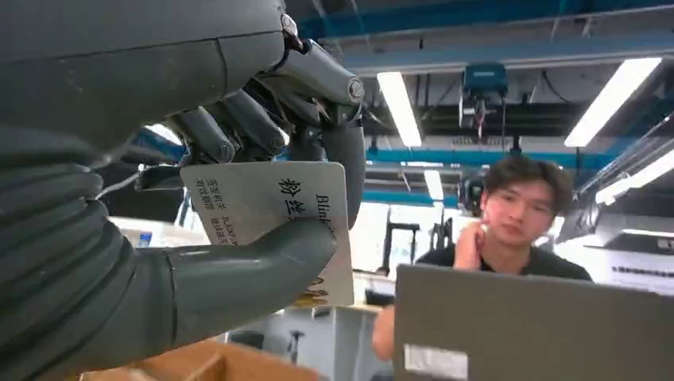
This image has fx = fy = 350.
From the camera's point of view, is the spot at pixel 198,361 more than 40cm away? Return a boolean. false
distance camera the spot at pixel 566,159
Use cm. Roughly 406.2cm from the viewpoint.
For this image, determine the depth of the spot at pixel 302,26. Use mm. 2623mm or so.
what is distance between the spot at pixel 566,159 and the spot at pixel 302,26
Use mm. Straight line: 3430mm.
